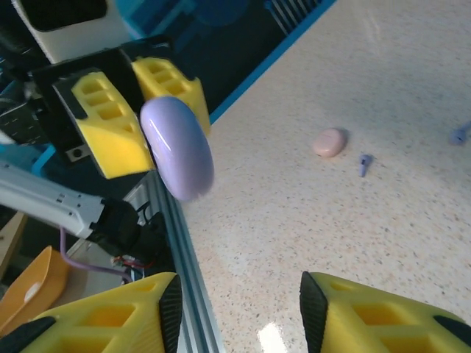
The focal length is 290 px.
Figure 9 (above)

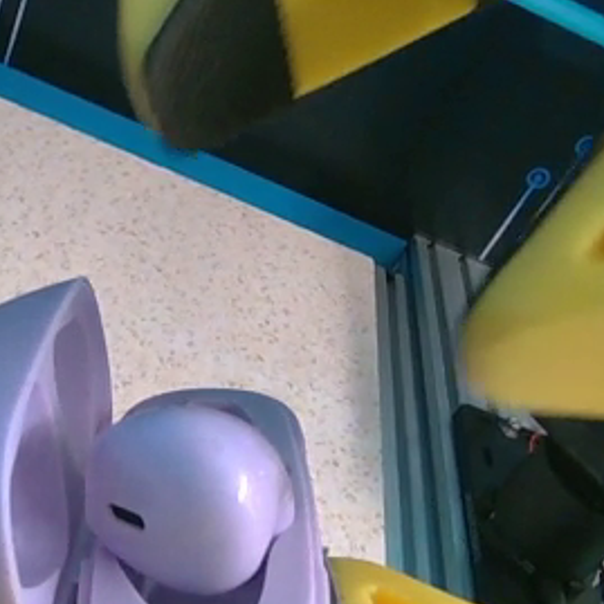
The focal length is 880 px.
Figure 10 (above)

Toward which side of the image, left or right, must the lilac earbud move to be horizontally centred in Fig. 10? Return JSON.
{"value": "right"}
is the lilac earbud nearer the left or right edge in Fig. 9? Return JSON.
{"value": "right"}
